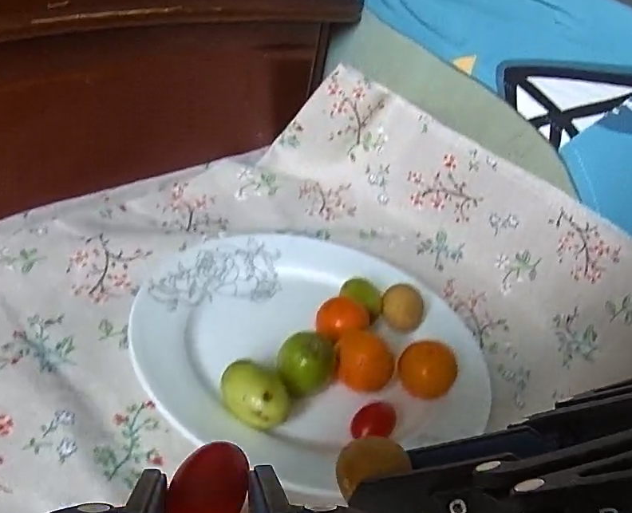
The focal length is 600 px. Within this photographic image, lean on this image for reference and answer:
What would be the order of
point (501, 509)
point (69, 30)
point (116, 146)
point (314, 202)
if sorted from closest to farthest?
point (501, 509) < point (69, 30) < point (116, 146) < point (314, 202)

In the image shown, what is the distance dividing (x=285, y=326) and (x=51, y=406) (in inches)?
5.52

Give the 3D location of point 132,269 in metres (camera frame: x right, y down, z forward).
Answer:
(-0.111, 0.007, 0.352)

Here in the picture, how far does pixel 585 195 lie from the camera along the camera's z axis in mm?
385

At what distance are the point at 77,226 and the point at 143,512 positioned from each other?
289mm

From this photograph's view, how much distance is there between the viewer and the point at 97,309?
31.9 cm

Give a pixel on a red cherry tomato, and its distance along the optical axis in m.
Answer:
[207,491], 0.139 m

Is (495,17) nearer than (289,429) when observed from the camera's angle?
No

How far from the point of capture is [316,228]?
44.9 centimetres

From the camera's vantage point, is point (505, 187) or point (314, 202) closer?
point (505, 187)

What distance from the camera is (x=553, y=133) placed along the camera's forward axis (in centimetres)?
39.0

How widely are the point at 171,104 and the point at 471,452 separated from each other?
12.62 inches

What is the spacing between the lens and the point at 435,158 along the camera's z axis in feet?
1.47

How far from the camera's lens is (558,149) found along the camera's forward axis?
0.39m

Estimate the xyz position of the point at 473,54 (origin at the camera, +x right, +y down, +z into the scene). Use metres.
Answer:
(0.121, -0.151, 0.419)

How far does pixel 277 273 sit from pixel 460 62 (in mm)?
214

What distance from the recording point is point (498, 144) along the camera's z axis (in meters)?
0.43

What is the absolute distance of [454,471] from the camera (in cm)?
15.8
